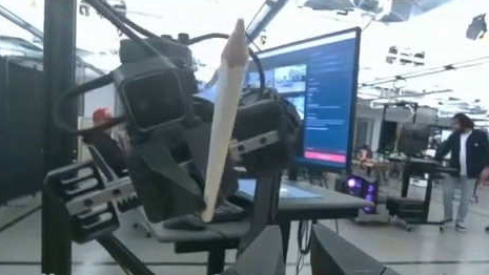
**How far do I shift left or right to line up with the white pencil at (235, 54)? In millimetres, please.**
I'd say 17 millimetres left.

